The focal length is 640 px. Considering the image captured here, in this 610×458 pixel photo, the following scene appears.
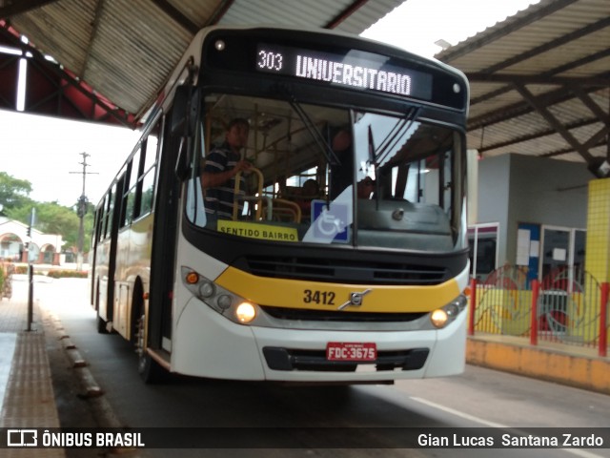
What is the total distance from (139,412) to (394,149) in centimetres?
330

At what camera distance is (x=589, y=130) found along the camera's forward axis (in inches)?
643

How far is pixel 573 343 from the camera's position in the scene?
9.84 m

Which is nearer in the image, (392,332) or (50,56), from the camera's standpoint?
(392,332)

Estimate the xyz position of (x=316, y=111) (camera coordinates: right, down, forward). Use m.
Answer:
(0.10, -0.95, 5.17)

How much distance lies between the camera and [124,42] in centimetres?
1369

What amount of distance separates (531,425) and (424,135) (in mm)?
3020

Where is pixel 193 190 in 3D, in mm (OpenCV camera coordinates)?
(-872, -301, 4973)

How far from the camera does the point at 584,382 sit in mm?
8648

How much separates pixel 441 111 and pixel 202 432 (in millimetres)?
3402

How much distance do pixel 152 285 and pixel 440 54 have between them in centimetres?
742

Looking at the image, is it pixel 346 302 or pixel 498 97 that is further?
pixel 498 97

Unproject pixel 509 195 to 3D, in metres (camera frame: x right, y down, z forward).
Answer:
(4.97, -0.82, 15.52)

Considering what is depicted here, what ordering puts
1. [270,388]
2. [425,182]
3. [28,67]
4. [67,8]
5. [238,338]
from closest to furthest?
[238,338], [425,182], [270,388], [67,8], [28,67]

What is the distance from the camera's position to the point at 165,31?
40.0ft

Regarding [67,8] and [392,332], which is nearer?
[392,332]

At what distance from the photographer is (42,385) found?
644cm

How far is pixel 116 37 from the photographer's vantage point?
13688mm

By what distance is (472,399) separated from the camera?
738 centimetres

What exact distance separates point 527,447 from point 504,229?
1076 cm

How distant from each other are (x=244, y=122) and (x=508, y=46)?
725 centimetres

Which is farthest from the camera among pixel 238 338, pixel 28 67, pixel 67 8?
pixel 28 67

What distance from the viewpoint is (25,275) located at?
4959 cm
